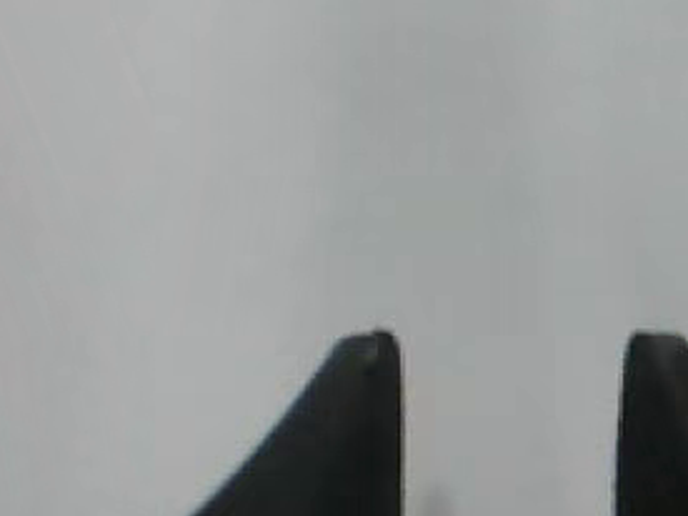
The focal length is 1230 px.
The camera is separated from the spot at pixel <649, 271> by 32.7 cm.
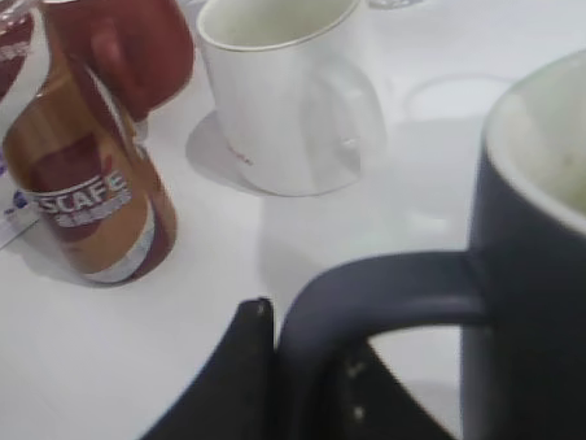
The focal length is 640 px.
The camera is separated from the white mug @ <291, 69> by 27.3 cm.
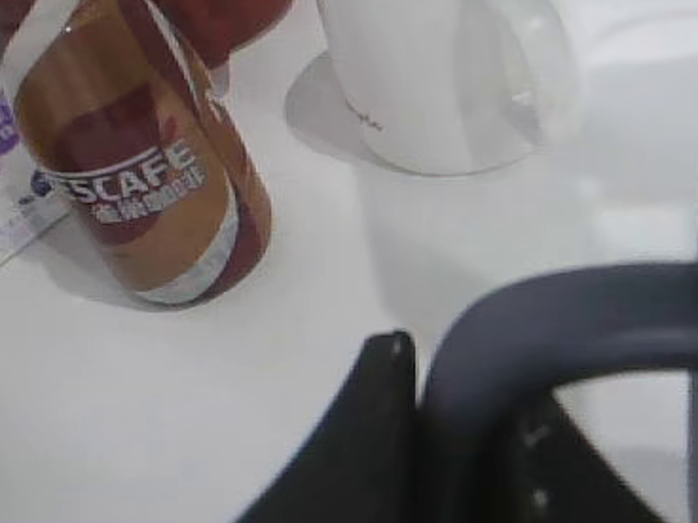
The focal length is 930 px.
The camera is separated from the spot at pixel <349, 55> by 30.2 cm.
